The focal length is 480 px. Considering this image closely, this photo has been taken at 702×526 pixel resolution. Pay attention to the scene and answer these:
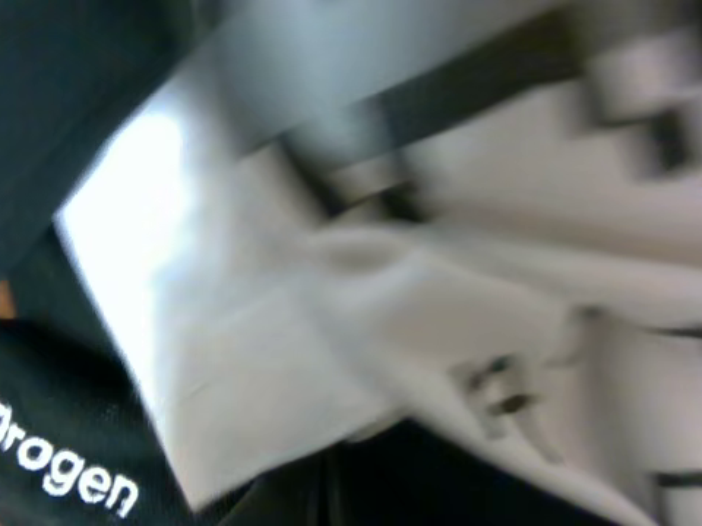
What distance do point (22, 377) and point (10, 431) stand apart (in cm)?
1.4

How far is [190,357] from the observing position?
0.335 feet

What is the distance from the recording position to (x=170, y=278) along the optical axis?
0.332ft

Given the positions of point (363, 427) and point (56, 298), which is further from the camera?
point (56, 298)

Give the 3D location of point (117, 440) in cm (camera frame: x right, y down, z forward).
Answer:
(-5.6, 4.3, 11.0)

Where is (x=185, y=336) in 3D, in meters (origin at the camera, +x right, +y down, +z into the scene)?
(-0.036, 0.016, 0.102)

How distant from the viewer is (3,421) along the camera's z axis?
115mm

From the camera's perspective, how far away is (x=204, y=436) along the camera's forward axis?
10.2 cm

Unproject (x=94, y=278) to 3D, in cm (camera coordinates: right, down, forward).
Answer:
(-6.0, 0.4, 10.7)

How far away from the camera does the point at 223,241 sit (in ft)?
0.320

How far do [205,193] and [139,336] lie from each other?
0.037 m

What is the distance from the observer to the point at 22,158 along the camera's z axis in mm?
107

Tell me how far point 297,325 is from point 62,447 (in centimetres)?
7.0

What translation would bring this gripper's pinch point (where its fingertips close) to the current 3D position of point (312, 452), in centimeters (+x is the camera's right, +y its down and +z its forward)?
(0.0, -0.6, -2.4)

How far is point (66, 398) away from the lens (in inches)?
4.42

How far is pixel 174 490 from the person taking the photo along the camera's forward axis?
10.8 centimetres

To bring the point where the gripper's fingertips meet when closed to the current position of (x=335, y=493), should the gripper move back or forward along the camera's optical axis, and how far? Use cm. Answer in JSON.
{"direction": "back", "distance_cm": 3.4}

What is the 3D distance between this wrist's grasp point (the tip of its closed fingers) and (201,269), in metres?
0.043

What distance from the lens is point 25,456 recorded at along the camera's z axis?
0.113 metres

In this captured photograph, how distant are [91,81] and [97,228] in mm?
33

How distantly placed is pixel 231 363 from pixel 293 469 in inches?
1.56

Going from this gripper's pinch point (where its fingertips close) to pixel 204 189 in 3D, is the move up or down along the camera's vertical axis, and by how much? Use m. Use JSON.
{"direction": "up", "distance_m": 0.050}
